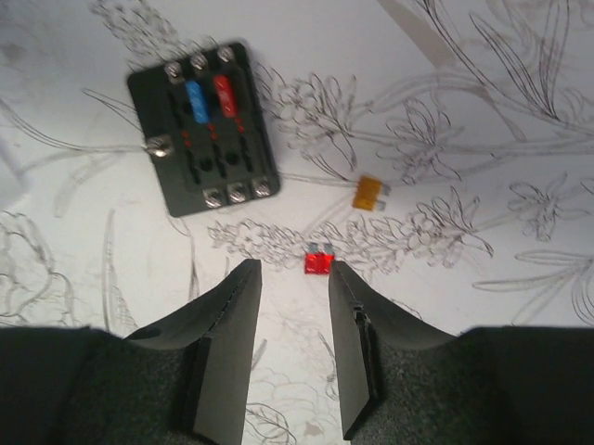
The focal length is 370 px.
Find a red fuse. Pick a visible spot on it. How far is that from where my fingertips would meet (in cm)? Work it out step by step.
Where the fingertips would meet: at (286, 268), depth ≈ 14.9 cm
Red fuse: at (224, 88), depth ≈ 17.5 cm
Forward = object depth - fingertip depth = 17.5 - 14.9 = 2.6 cm
Right of the fingertips ≈ -3.1 cm
Down from the fingertips ≈ -8.3 cm
Total distance = sqrt(forward^2 + right^2 + down^2) = sqrt(2.6^2 + (-3.1)^2 + (-8.3)^2) = 9.2 cm
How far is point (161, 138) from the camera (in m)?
0.208
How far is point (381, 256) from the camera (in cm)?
22.1
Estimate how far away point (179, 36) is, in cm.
19.8
